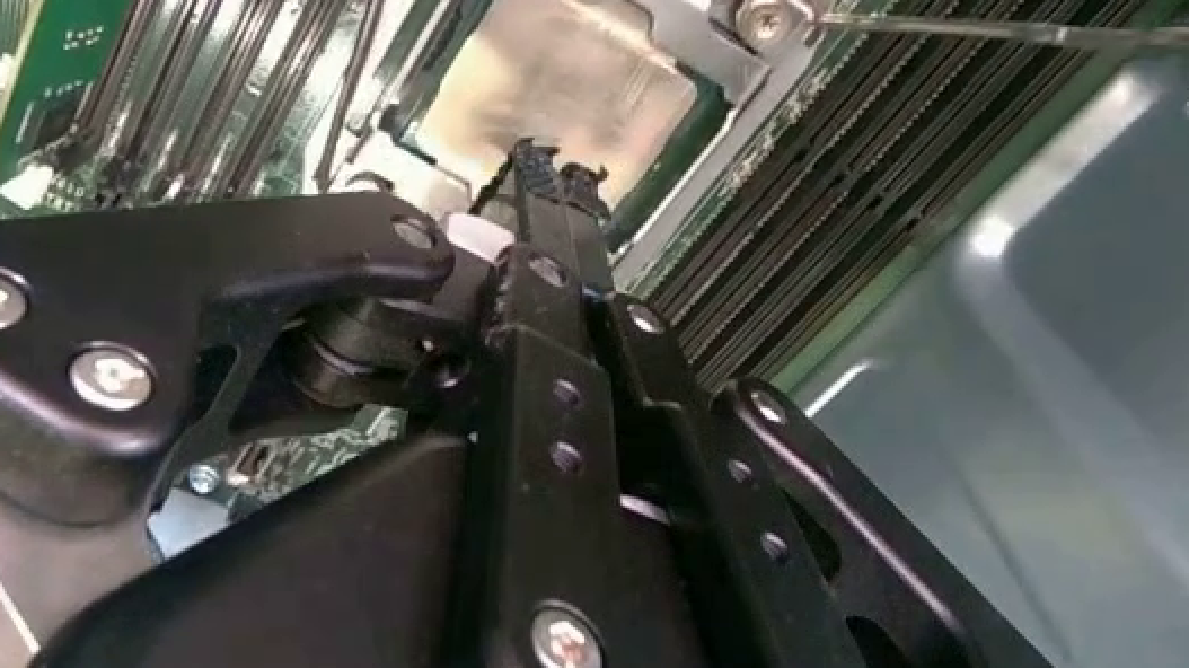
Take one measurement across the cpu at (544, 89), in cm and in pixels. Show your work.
Physical size: about 4.3 cm
Edges: (469, 39), (653, 161)
Size in pixels = sqrt((653 - 469)^2 + (161 - 39)^2) = 221 px
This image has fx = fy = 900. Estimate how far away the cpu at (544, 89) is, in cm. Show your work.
Depth = focal length * physical size / size in pixels = 900 * 4.3 / 221 = 17.5 cm
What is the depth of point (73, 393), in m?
0.066
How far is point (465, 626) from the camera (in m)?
0.064
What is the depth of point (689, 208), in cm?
18.7
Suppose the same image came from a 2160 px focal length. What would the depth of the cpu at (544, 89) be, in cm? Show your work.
Depth = focal length * physical size / size in pixels = 2160 * 4.3 / 221 = 42.0 cm
